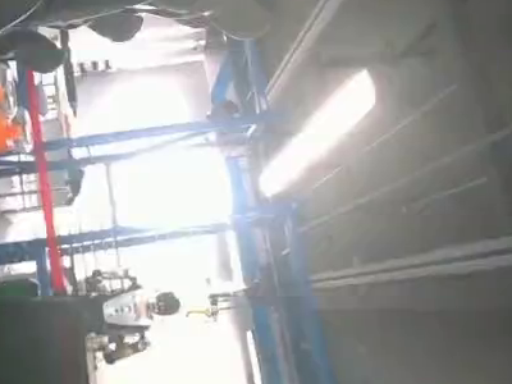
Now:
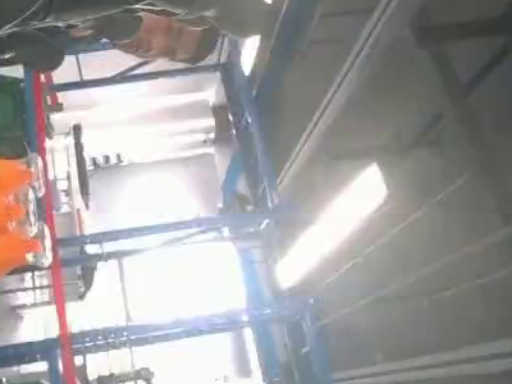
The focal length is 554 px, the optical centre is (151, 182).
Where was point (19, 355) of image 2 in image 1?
[8, 255]
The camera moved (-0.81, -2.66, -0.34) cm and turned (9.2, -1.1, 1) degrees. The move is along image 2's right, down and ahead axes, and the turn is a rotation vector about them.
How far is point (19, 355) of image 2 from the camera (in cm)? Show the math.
Same point in image 1: (8, 255)
Lens distortion: small
With the camera's turn undone = (8, 255) rotated by (-9.2, 1.1, -1) degrees = (17, 350)
Shift in y = 350 - 355 = -5 px, too small to triangulate
Estimated depth ≈ 173.4 cm
